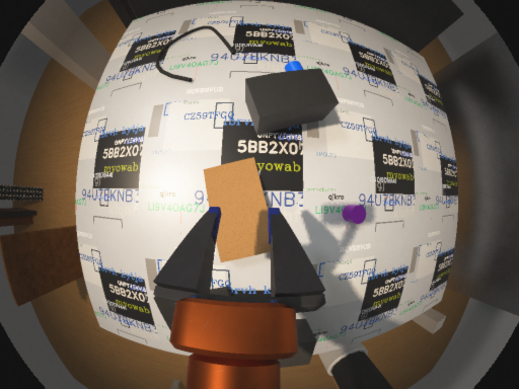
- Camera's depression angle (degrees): 86
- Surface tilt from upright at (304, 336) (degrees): 1
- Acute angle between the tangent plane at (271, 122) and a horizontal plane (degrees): 90
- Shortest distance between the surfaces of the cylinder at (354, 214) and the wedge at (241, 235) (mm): 102
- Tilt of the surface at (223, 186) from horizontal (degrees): 14
